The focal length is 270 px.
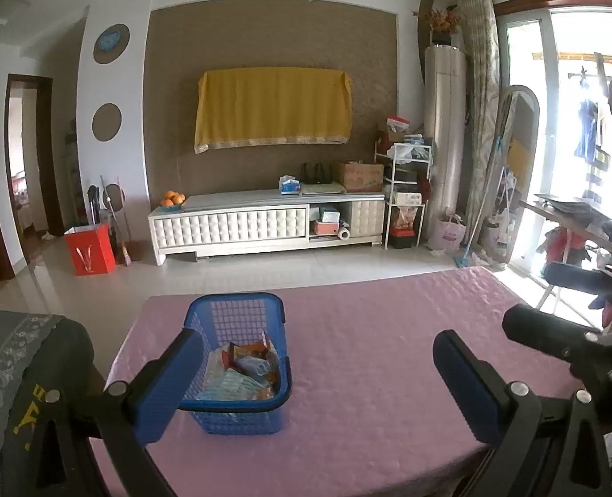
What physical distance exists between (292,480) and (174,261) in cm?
189.3

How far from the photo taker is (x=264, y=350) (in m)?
0.533

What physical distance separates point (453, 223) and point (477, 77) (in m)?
1.279

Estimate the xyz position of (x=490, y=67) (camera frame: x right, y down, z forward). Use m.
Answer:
(1.453, -1.459, 1.428)

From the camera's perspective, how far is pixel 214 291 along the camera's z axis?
1.566 meters

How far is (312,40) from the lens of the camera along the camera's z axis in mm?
1697

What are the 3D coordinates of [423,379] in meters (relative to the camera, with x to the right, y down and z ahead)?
(0.235, 0.266, 0.468)

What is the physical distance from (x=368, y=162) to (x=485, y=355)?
187.6cm

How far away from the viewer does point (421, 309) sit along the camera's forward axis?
2.250 ft

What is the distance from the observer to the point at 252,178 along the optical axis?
2086mm

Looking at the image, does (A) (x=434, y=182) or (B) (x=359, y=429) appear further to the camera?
(A) (x=434, y=182)

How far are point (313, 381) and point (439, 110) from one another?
2148mm

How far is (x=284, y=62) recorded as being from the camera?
1.749m

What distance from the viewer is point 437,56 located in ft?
5.255

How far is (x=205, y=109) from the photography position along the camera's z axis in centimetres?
172.7

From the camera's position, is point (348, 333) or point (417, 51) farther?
point (417, 51)

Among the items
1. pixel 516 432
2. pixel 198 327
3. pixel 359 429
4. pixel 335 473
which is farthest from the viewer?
pixel 198 327
